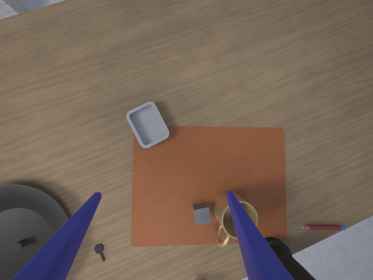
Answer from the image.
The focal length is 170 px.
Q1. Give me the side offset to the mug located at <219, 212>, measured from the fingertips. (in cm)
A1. 8.8 cm right.

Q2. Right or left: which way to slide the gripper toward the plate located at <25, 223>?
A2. Left.

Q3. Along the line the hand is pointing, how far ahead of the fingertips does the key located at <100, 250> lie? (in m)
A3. 0.124 m.

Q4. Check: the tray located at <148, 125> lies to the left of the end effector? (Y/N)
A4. Y.

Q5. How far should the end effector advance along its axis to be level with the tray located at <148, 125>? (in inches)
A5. 11.0 in.

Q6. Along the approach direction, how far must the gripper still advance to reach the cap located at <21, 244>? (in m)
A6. 0.122 m.

